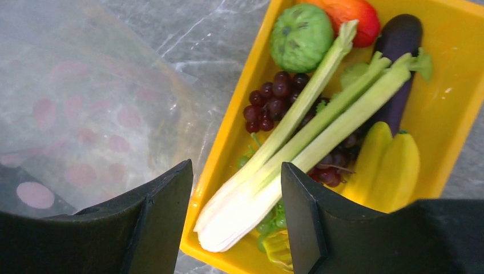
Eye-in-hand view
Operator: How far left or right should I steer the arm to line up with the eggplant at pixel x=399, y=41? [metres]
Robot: 0.175 metres to the right
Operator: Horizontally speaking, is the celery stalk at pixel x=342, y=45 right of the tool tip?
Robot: Yes
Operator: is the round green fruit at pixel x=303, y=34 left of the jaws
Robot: No
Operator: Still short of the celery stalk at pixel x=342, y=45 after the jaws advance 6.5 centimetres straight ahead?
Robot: Yes
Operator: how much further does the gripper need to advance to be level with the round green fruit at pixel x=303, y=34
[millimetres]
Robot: 153 millimetres
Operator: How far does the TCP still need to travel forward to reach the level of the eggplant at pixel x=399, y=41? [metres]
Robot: 0.175 metres
